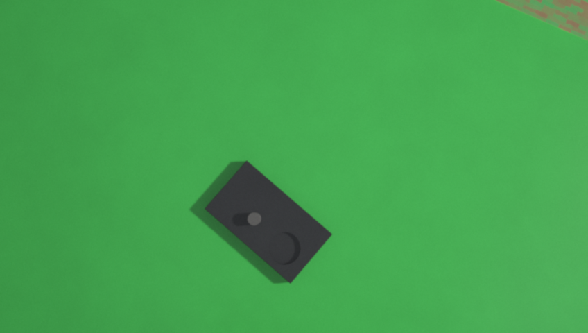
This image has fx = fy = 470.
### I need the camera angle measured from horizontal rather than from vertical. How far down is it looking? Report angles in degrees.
86

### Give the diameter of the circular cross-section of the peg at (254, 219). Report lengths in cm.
1.2

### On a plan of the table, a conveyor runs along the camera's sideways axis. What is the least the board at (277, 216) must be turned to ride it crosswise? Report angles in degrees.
49

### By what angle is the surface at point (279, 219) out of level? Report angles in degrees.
0

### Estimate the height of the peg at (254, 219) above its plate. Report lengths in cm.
0.8

